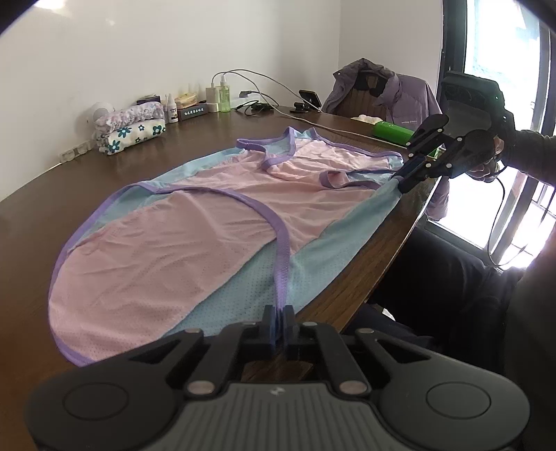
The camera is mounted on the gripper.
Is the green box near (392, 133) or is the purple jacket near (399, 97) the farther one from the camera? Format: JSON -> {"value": "purple jacket"}
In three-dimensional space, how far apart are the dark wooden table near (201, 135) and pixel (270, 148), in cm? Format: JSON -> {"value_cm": 20.1}
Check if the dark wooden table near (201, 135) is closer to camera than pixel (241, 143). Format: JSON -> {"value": false}
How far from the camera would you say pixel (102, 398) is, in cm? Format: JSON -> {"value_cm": 4.6}
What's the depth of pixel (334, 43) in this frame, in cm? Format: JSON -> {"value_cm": 110.3}
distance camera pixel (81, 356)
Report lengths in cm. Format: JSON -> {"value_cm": 13.5}
